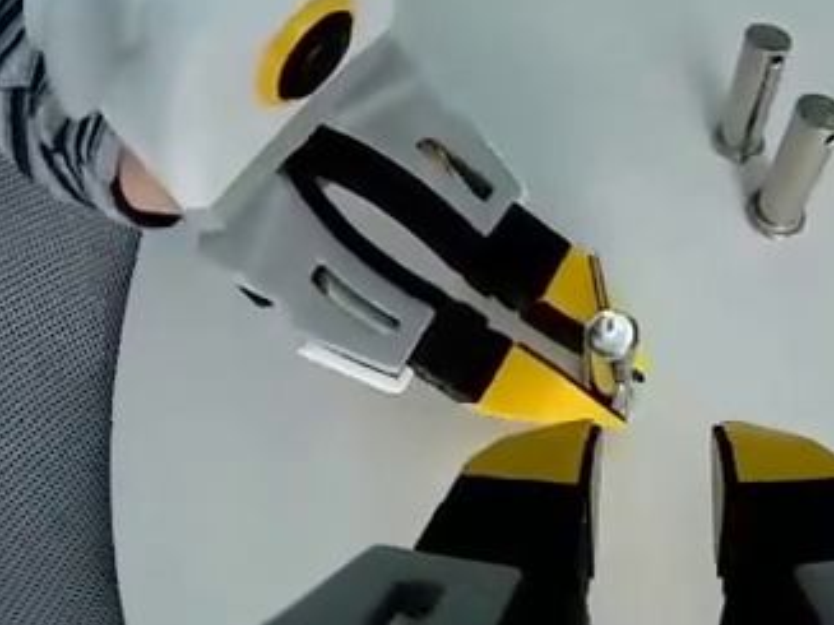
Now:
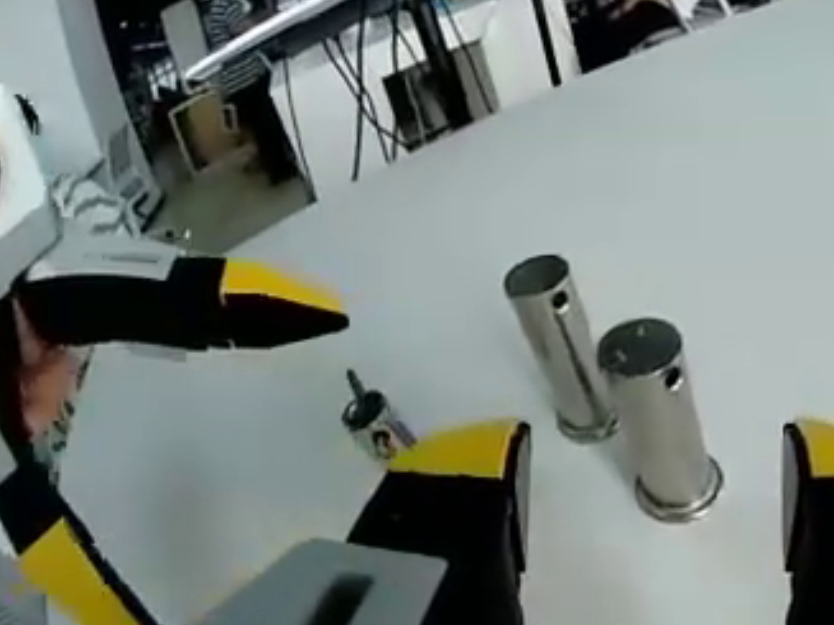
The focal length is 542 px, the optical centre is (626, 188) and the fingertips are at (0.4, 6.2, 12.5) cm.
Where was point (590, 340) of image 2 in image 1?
[776, 92]
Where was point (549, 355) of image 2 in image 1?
[739, 89]
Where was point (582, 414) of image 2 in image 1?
[737, 137]
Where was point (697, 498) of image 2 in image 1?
[783, 226]
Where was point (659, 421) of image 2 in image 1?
[807, 160]
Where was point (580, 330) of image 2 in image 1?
[773, 83]
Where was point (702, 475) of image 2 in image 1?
[795, 216]
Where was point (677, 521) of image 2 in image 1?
[764, 234]
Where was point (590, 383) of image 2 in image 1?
[755, 121]
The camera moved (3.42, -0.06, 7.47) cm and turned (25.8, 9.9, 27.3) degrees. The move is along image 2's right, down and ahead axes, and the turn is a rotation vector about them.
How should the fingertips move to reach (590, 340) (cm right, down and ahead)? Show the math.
Match in image 1: (776, 92)
Lens distortion: small
With the camera's turn undone = (776, 92) rotated by (-25.8, -9.9, -27.3) degrees = (679, 296)
Parallax in x = 679 - 590 = 89 px
Pixels from centre = 679 - 626 = 53 px
Depth = (focal length · move right - pixels from centre · move ahead) / parallax = (542 · 3.42 - 53 · 7.47) / 89 = (1853.64 - 395.91) / 89 = 1457.73 / 89 = 16.4 cm
Right of the camera = (x - centre x) · depth / focal length = (590 - 626) · 16.4 / 542 = -1.1 cm
Down from the camera = (y - centre y) · depth / focal length = (340 - 188) · 16.4 / 542 = 4.6 cm
From the fingertips = (right, down, depth) - fingertips = (-1.1, 4.6, 16.4) - (0.4, 6.2, 12.5) = (-1.5, -1.6, 3.9) cm
Between the fingers? no
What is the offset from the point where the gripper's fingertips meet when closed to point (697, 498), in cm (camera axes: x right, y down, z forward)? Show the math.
Match in image 1: (783, 226)
Lens distortion: too large to triangulate
Depth by eye ≈ 13.4 cm
Right of the camera ≈ 2.0 cm
Down from the camera ≈ 8.7 cm
From the fingertips = (right, down, depth) - fingertips = (2.0, 8.7, 13.4) - (0.4, 6.2, 12.5) = (1.6, 2.5, 0.9) cm
Between the fingers? no
